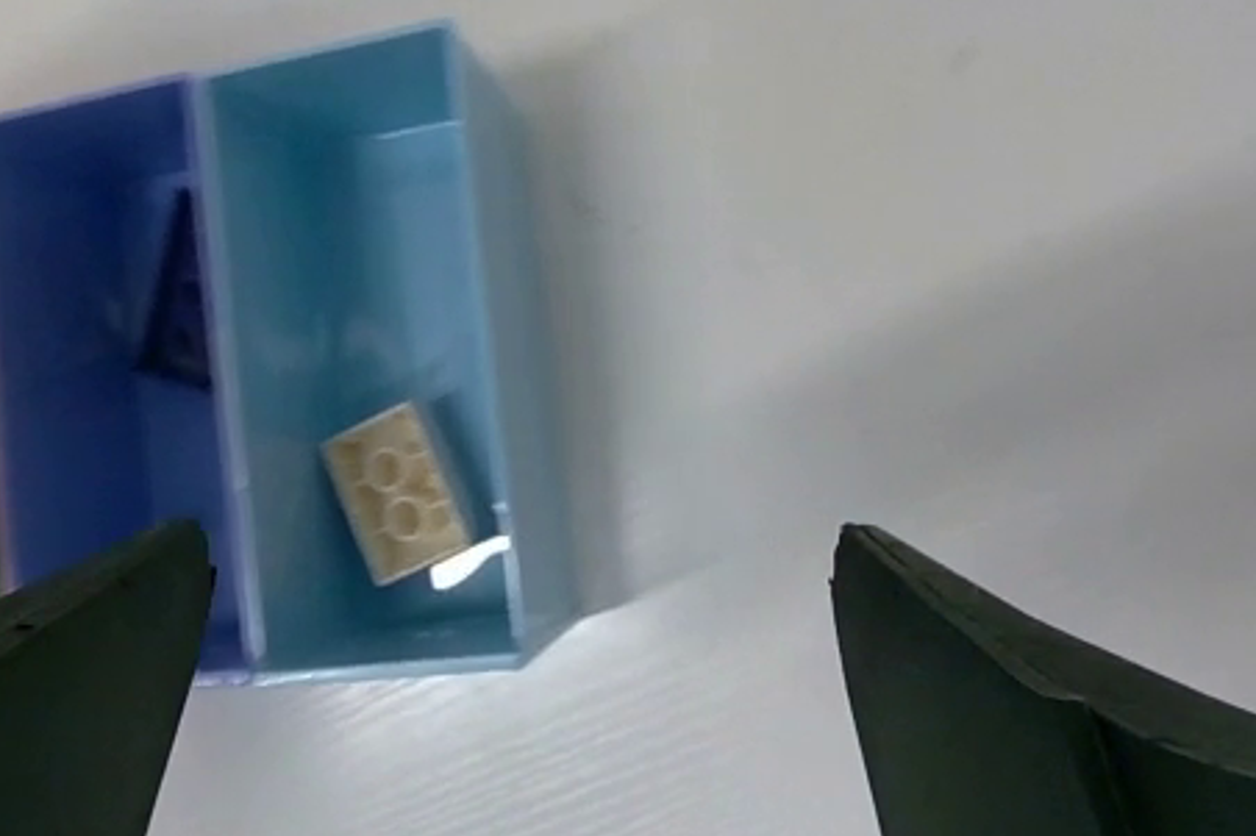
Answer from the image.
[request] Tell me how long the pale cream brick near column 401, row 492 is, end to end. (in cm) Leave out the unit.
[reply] 4.8
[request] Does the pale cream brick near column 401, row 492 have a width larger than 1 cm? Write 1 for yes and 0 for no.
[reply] 1
